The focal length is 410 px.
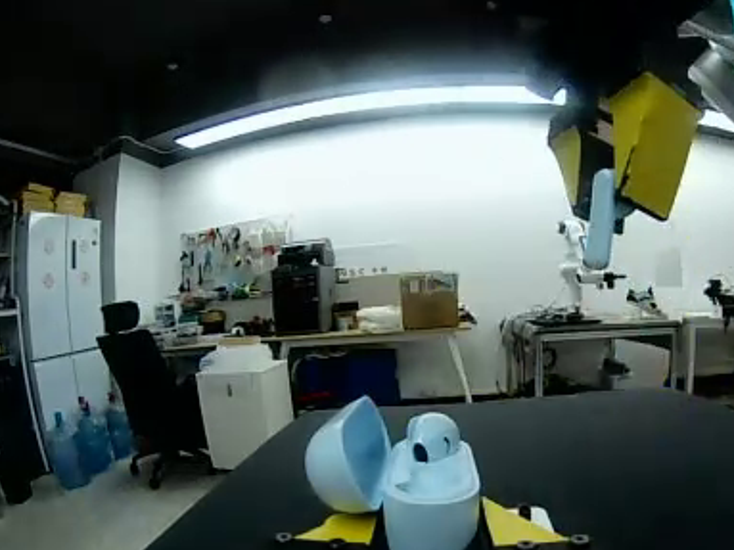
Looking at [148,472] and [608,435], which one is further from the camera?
[148,472]

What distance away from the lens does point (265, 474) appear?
1.367 ft

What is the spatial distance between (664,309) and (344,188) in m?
2.596

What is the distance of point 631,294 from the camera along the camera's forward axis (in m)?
2.165

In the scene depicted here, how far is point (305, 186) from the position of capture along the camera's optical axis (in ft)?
11.135

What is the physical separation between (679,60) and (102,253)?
12.861ft

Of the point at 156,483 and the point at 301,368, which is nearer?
the point at 156,483

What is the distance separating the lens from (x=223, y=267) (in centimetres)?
348.9

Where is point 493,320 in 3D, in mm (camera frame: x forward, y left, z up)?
(2952, -956, -339)

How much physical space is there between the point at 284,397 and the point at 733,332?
3.632 meters

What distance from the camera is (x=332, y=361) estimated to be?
9.405ft

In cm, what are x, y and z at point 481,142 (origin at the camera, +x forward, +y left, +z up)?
(311.6, -89.1, 111.5)

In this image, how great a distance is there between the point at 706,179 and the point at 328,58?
3403mm

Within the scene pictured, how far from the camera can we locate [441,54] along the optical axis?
2809 millimetres

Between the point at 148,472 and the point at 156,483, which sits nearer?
the point at 156,483

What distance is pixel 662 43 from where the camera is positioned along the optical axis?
0.279 ft

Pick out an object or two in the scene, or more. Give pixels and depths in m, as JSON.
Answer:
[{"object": "case", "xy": [434, 516], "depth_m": 0.072}]

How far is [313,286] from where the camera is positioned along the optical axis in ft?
9.122
